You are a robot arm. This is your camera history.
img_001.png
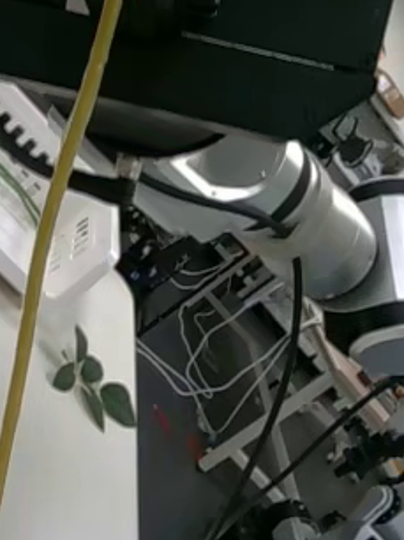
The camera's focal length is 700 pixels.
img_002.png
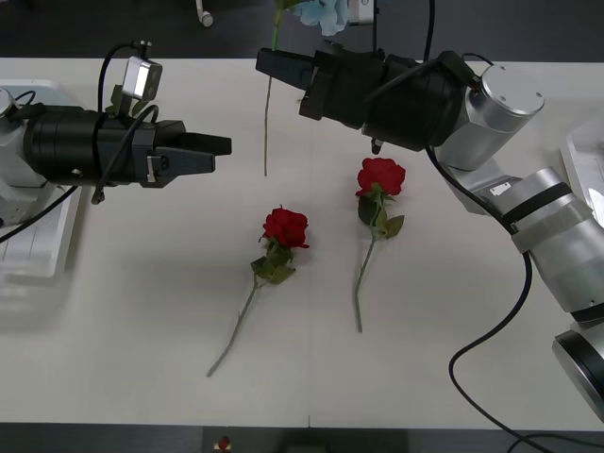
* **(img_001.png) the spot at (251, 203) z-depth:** 391 mm.
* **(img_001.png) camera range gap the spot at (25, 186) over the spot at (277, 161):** 564 mm.
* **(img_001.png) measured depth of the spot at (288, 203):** 409 mm.
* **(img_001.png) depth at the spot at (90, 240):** 854 mm.
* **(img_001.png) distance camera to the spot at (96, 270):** 780 mm.
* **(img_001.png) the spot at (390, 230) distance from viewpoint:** 509 mm.
